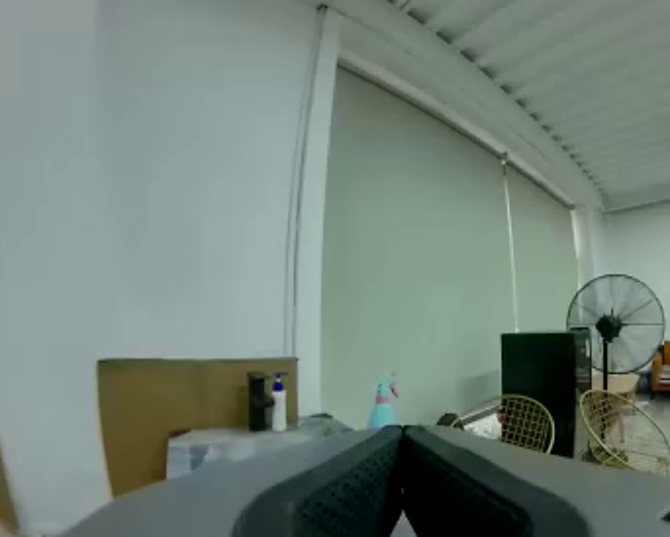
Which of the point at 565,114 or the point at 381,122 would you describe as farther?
the point at 565,114

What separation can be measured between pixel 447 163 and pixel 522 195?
106.5 cm

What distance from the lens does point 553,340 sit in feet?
3.678

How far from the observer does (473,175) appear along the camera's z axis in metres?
1.998

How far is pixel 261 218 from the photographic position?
3.482ft

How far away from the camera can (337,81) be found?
5.016 ft

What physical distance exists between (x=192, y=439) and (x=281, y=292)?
0.534 m

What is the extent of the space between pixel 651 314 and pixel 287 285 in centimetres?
231.5

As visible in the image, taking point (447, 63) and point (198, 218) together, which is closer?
point (198, 218)

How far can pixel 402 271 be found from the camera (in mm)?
1542

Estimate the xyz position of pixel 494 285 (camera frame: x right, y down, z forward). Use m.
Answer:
(1.143, 0.117, 1.926)

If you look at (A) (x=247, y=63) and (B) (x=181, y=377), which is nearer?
(B) (x=181, y=377)

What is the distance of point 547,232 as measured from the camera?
2.518 m

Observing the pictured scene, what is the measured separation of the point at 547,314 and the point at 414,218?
1.800 metres

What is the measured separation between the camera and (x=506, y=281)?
2017 millimetres

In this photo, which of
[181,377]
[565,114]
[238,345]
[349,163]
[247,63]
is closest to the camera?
[181,377]

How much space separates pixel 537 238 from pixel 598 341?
1.184 m

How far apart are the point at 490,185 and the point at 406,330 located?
4.761ft

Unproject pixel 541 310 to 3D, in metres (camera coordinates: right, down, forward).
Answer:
(1.844, 0.380, 2.235)

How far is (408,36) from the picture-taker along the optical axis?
4.892 feet

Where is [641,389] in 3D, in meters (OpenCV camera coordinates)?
(3.711, 1.521, 2.279)

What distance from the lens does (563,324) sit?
8.016 feet

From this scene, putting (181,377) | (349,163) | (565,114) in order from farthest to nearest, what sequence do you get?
(565,114) → (349,163) → (181,377)
